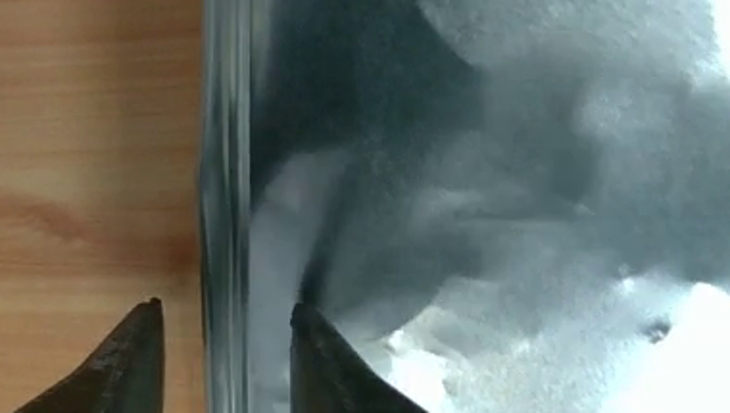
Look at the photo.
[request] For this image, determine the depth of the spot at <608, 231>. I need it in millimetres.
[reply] About 140 mm.
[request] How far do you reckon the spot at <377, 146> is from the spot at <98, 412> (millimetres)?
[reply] About 63 mm.
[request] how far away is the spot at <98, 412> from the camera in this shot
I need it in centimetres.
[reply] About 9.0 cm.
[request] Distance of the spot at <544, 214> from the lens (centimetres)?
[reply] About 13.9 cm.
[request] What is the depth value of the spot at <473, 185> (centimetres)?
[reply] About 13.6 cm.
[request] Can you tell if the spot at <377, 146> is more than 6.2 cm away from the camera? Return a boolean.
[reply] True
